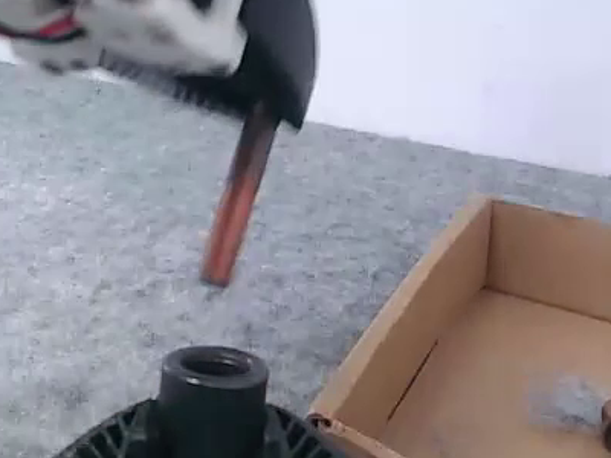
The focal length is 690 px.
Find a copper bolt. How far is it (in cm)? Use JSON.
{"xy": [251, 159], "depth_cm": 18.0}
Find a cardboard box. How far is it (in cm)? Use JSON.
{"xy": [526, 299], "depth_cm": 26.7}
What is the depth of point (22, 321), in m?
0.27
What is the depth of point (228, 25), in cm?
13.5
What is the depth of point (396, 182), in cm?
36.8
